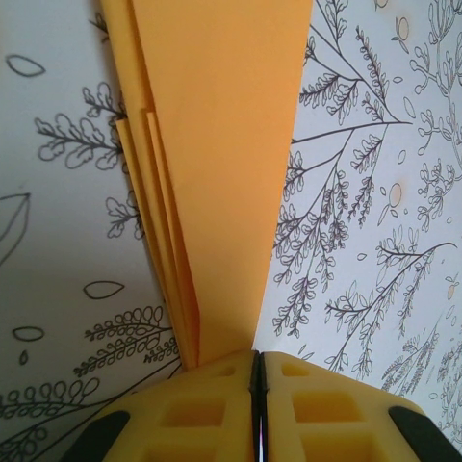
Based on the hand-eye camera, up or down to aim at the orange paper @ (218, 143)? up
